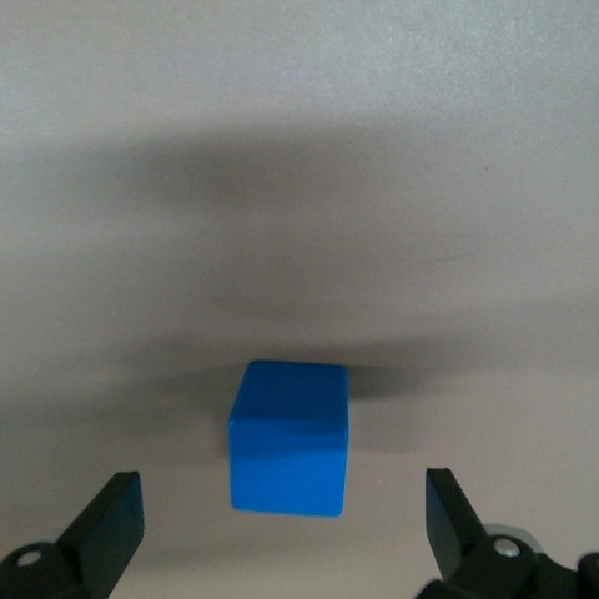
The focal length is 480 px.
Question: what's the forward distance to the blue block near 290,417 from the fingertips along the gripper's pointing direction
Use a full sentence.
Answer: The gripper's remaining advance to be level with the blue block near 290,417 is 4.0 cm.

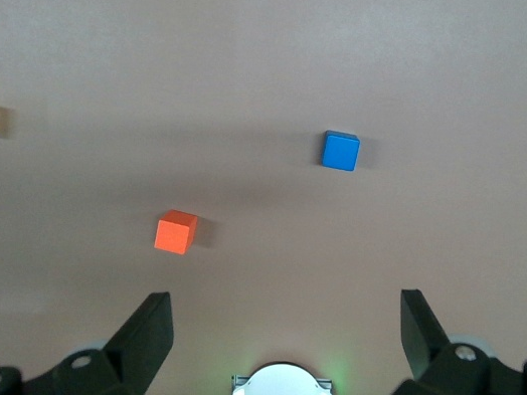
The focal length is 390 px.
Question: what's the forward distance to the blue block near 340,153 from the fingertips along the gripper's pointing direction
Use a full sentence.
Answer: The gripper's remaining advance to be level with the blue block near 340,153 is 43.0 cm.

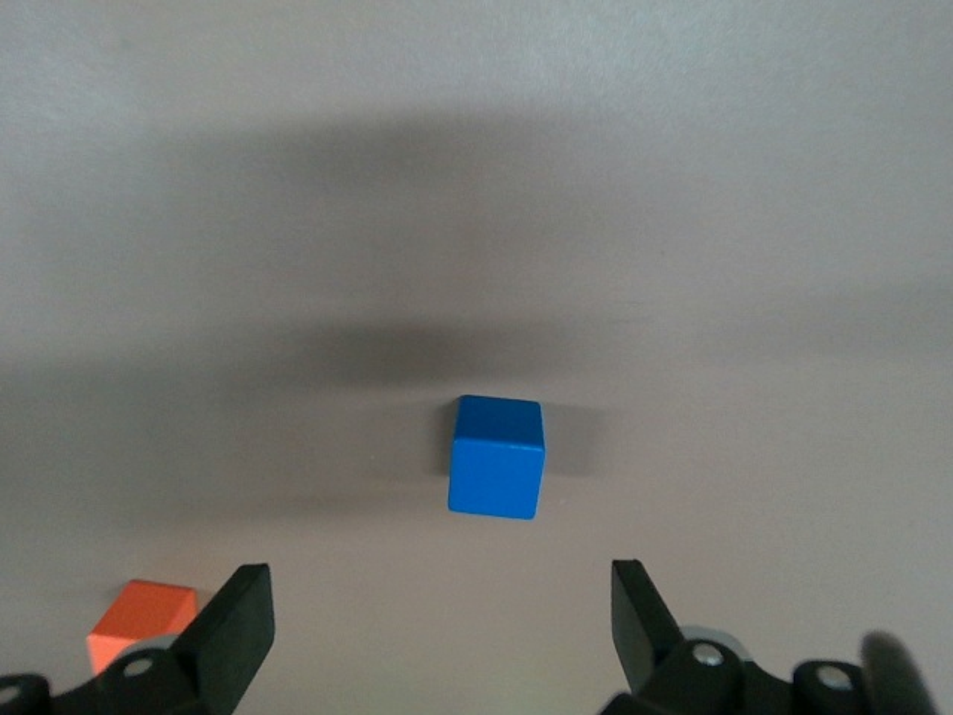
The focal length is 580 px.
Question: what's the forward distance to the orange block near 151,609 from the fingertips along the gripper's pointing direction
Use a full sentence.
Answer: The gripper's remaining advance to be level with the orange block near 151,609 is 23.2 cm.

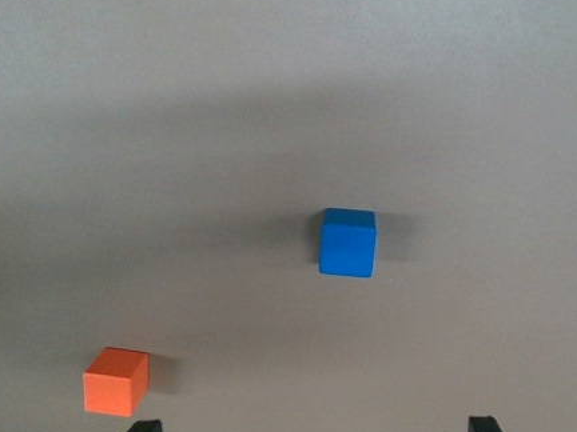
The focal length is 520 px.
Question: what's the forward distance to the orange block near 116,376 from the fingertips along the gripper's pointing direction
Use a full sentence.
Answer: The gripper's remaining advance to be level with the orange block near 116,376 is 35.6 cm.

